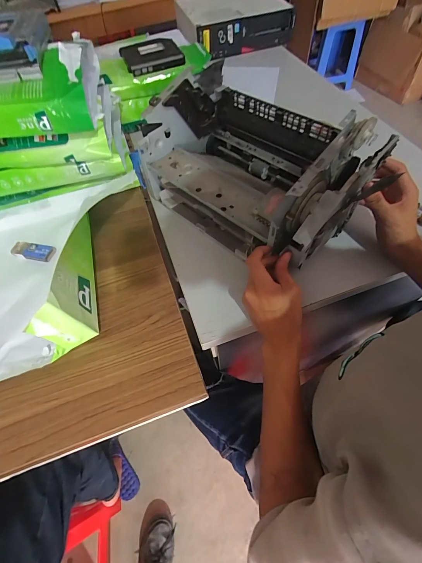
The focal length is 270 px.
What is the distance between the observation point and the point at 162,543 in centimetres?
80.0

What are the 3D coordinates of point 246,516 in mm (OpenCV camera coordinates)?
(116, 768, 886)

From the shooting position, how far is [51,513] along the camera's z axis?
0.526m

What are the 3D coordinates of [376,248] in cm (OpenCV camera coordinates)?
(28.8, -5.8, 47.1)

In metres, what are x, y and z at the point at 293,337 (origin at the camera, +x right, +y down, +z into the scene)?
(0.109, 0.074, 0.359)

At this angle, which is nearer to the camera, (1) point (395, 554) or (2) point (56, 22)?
(1) point (395, 554)

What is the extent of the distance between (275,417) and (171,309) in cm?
21.4

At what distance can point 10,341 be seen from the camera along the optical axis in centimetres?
42.3

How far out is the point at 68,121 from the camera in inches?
16.88

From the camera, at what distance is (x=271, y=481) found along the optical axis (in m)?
0.298

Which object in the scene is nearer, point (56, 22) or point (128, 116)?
point (128, 116)

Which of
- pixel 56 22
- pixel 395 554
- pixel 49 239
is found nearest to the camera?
pixel 395 554

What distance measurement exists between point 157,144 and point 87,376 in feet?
1.328

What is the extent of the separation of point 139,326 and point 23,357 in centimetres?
17.5

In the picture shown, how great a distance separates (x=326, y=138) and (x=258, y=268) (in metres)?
0.260

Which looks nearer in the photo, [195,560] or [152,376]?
[152,376]

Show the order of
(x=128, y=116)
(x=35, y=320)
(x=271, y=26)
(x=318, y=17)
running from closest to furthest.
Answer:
(x=35, y=320)
(x=128, y=116)
(x=271, y=26)
(x=318, y=17)

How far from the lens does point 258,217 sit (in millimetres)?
377

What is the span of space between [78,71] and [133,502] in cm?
117.3

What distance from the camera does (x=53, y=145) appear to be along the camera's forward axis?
456mm

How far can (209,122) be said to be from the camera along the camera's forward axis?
1.790 feet

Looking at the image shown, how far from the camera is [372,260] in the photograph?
1.500 feet

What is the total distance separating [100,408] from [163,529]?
735mm
